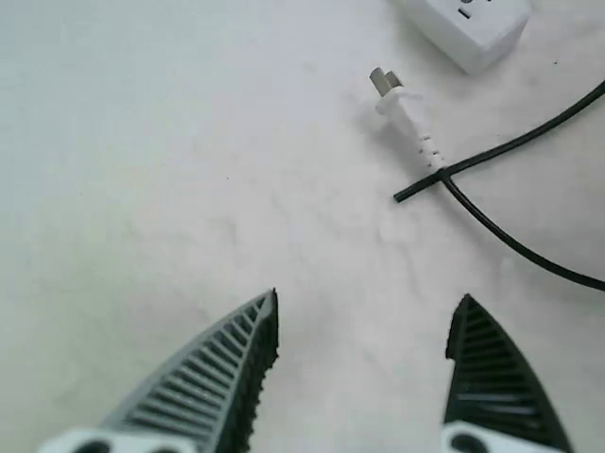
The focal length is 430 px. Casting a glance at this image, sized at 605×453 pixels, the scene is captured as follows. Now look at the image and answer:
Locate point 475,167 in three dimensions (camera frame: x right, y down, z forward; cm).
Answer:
(7.6, -2.6, 18.9)

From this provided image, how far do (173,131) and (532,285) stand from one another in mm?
186

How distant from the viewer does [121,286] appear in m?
0.210

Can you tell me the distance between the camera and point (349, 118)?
0.208 meters

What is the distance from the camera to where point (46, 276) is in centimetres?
22.0

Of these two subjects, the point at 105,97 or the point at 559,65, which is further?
the point at 105,97

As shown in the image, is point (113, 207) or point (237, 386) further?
point (113, 207)

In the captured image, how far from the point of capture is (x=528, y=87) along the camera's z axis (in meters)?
0.193

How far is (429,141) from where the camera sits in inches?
7.60

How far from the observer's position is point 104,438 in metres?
0.074

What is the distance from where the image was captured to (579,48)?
0.632ft

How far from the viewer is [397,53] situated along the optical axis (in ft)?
0.695

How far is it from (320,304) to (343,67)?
0.119 metres

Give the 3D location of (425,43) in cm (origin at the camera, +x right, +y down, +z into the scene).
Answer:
(6.0, -8.9, 21.0)

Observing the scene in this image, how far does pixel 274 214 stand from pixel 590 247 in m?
0.133

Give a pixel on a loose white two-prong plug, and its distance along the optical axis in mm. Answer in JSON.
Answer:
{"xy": [406, 103], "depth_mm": 192}

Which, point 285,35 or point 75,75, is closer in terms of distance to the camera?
point 285,35

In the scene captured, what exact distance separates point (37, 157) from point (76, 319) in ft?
0.323
